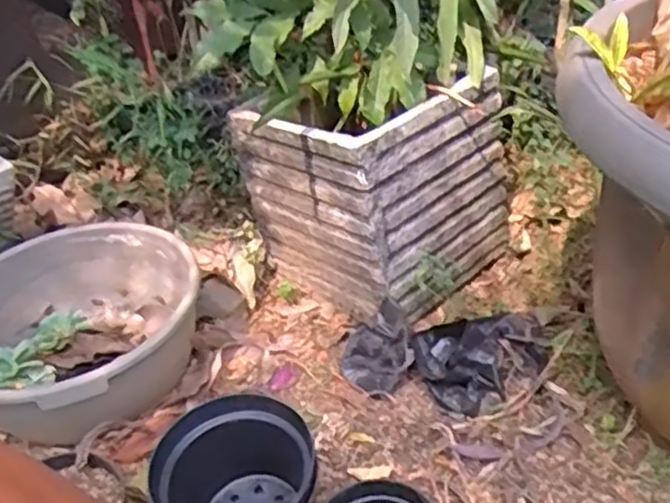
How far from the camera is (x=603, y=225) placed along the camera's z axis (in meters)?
0.833

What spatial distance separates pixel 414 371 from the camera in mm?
1001

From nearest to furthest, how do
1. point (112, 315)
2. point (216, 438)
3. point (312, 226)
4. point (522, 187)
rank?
1. point (216, 438)
2. point (312, 226)
3. point (112, 315)
4. point (522, 187)

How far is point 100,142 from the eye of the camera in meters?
1.770

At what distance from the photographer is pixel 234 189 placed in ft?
4.773

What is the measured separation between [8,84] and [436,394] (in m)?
1.239

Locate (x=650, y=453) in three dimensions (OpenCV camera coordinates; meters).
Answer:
(0.390, 0.249, 0.877)

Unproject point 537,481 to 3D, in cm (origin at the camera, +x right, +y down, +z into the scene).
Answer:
(24.6, 27.9, 86.3)

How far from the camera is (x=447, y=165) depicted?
1.072m

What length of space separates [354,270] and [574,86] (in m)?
0.490

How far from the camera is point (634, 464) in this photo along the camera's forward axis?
0.877m

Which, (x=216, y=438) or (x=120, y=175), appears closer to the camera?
(x=216, y=438)

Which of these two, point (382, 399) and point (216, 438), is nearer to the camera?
point (216, 438)

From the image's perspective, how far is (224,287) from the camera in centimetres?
127.9

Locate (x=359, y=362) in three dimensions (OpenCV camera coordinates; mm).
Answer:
(36, 164, 1054)

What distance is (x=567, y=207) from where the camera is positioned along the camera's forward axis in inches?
52.41

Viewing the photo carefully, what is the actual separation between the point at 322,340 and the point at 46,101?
3.400 feet

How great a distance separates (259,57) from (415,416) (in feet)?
1.789

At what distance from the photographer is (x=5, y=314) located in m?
1.157

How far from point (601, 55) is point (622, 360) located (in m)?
0.352

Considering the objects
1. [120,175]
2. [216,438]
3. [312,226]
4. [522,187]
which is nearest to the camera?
[216,438]

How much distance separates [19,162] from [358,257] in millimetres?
999

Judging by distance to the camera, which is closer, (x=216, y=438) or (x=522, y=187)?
(x=216, y=438)
